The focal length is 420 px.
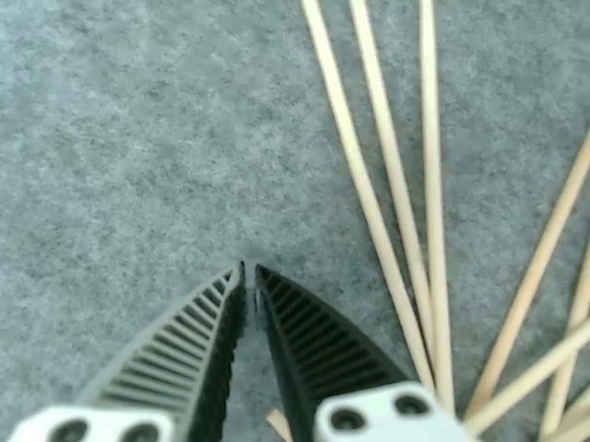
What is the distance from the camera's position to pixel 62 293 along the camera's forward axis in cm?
13.5

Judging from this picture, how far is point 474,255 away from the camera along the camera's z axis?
16.8 centimetres

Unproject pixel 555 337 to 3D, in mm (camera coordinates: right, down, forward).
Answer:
(108, 48, 172)

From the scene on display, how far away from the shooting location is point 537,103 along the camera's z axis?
0.600 feet

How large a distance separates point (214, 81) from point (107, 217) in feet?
0.203

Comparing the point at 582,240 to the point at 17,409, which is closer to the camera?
the point at 17,409

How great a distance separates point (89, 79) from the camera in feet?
0.472

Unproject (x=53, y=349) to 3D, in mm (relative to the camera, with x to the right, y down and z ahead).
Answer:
(-77, 41, 133)

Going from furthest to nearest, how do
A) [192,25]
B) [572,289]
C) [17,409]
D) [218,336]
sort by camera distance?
[572,289] > [192,25] > [17,409] > [218,336]

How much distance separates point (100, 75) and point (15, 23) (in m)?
0.033

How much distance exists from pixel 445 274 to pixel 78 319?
0.130 m

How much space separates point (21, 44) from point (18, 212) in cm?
5.7

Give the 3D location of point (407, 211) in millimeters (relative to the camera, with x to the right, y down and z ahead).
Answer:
(44, -4, 160)

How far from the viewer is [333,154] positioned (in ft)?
0.525

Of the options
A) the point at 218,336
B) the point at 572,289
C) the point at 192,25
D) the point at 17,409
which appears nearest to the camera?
the point at 218,336

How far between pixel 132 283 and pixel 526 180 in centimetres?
16.2

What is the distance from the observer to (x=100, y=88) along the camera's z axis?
0.144 m

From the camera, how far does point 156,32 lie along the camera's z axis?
0.496ft

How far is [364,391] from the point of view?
0.255 ft

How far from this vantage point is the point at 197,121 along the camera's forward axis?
15.0 cm

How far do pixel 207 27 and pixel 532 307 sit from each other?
16.9cm

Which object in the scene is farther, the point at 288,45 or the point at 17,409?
the point at 288,45

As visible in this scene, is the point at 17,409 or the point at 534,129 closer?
the point at 17,409
